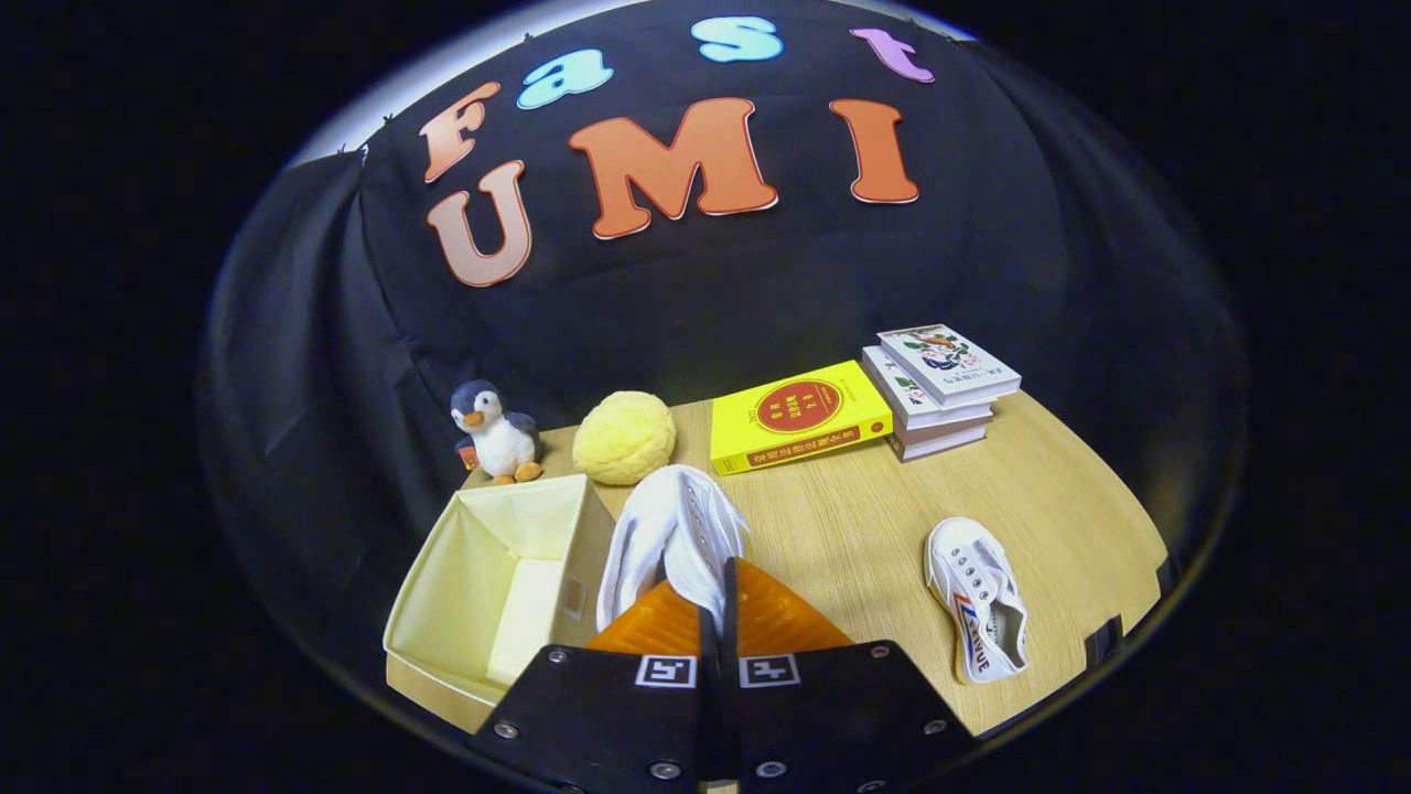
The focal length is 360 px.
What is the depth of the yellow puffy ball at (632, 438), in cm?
53.8
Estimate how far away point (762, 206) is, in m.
0.558
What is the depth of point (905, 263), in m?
0.608
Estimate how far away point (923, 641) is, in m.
0.226
